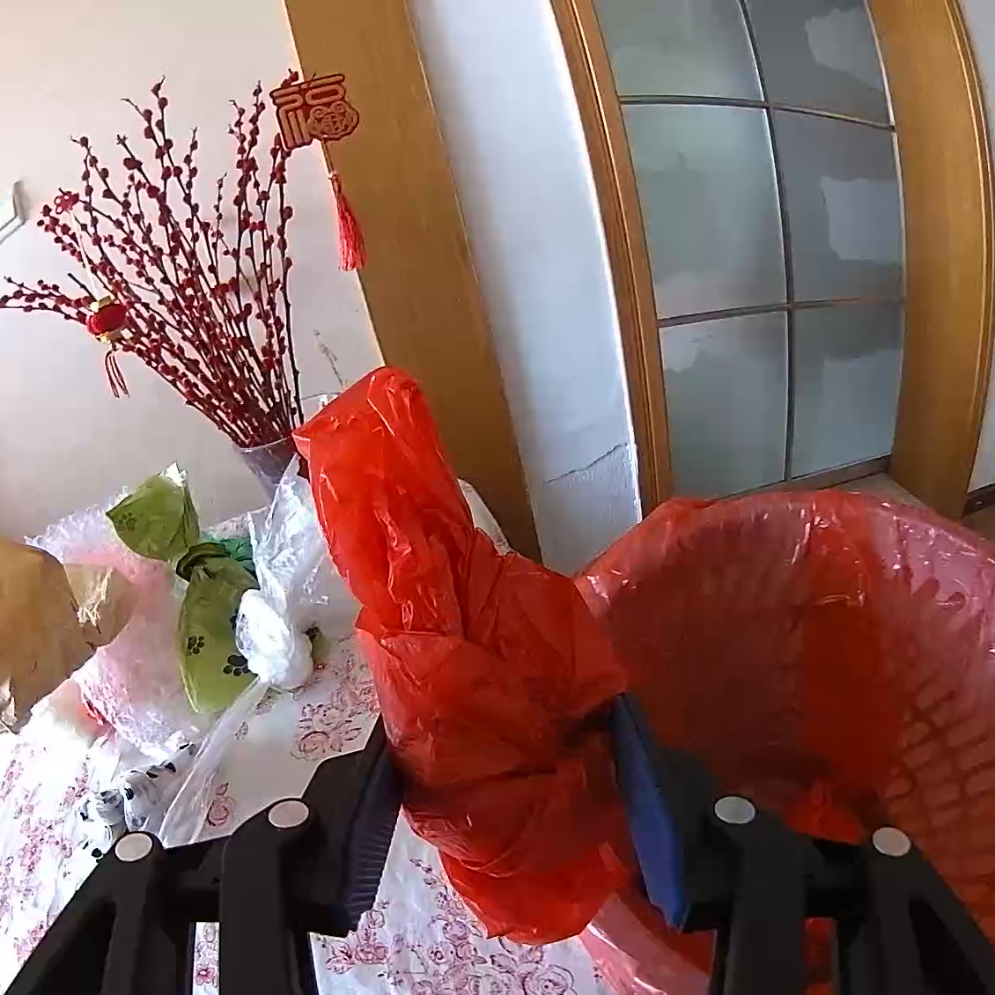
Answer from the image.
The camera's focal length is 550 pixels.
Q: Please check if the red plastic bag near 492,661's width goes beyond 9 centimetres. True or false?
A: false
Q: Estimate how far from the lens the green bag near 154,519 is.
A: 314 millimetres
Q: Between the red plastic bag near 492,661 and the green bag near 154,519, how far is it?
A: 325 millimetres
